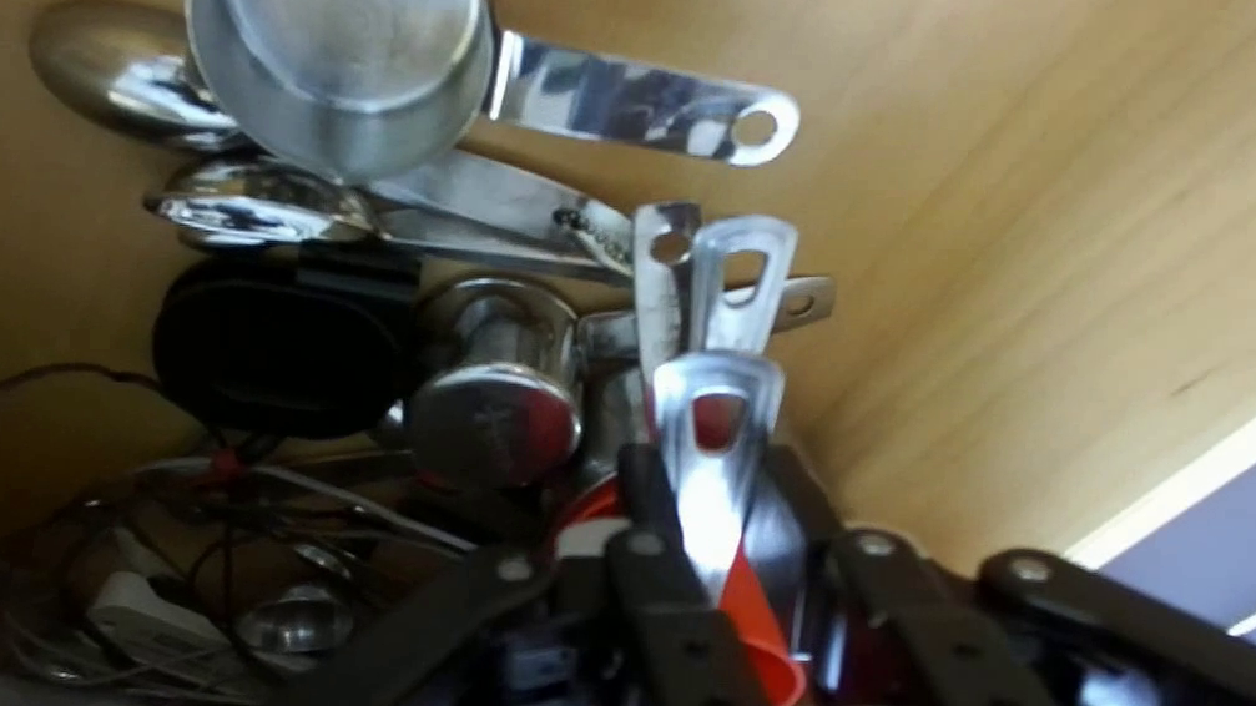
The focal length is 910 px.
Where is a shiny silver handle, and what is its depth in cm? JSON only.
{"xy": [570, 91], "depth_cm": 17.8}
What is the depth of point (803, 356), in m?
0.266
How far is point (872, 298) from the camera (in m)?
0.252
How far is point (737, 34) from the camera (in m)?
0.200
